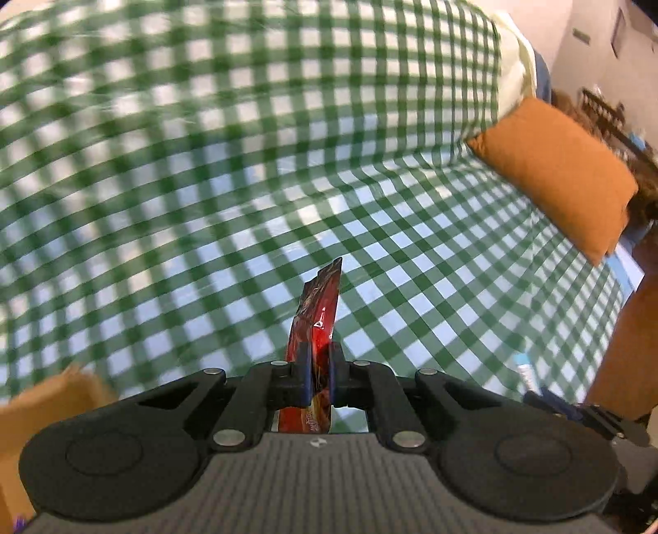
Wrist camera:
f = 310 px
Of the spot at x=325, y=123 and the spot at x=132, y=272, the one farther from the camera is the spot at x=325, y=123.
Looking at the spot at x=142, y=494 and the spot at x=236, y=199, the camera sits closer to the spot at x=142, y=494.
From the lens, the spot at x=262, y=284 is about 43.3 centimeters away.
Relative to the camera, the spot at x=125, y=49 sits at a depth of 26.2 centimeters.
